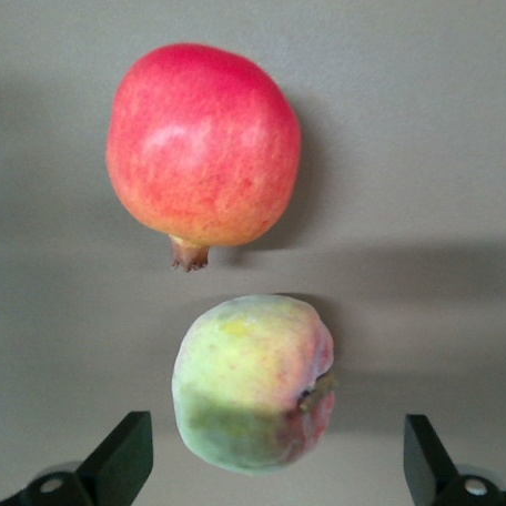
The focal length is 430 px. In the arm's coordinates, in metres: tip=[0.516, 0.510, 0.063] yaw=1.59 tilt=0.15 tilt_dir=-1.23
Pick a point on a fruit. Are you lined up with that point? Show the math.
Fruit: at (202, 154)
Where the gripper would land: (281, 424)
Offset right in the picture ≈ -0.023 m
Offset up in the picture ≈ 0.100 m
Picture right, in the arm's axes = (cos(yaw), sin(yaw)) = (cos(1.59), sin(1.59)) = (-0.019, 1.000)
Picture up, in the arm's axes = (-sin(yaw), cos(yaw)) = (-1.000, -0.019)
Move = offset right × picture right + offset up × picture up = -0.023 × (-0.019, 1.000) + 0.100 × (-1.000, -0.019) = (-0.100, -0.025) m
Goal = tip + move = (0.516, 0.510) + (-0.100, -0.025) = (0.416, 0.485) m
Distance to move = √((-0.100)² + (-0.025)²) = 0.103 m
Lined up (within 0.02 m)? 0.103 ≥ 0.02, so no
